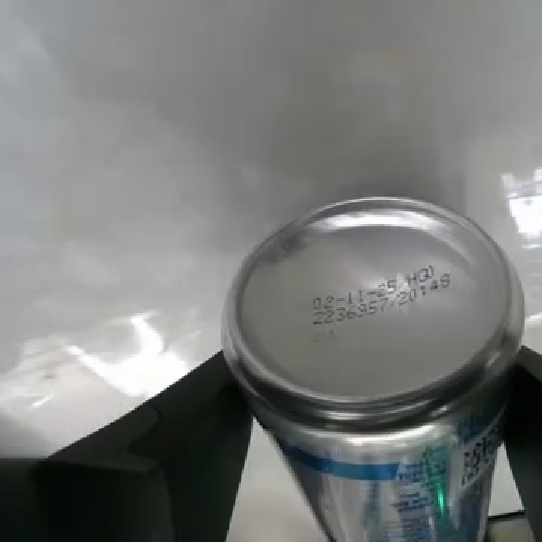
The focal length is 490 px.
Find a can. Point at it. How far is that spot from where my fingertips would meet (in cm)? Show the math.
Where the fingertips would meet: pixel (362, 360), depth ≈ 11.0 cm
Can: pixel (375, 309), depth ≈ 8.3 cm
Ahead = object depth - fingertip depth = 8.3 - 11.0 = -2.7 cm
Right of the fingertips ≈ 0.0 cm
Down from the fingertips ≈ -1.3 cm
Straight-line distance = sqrt(ahead^2 + right^2 + down^2) = sqrt((-2.7)^2 + 0.0^2 + (-1.3)^2) = 3.0 cm
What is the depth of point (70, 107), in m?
0.09
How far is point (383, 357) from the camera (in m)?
0.08
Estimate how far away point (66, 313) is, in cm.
12.7
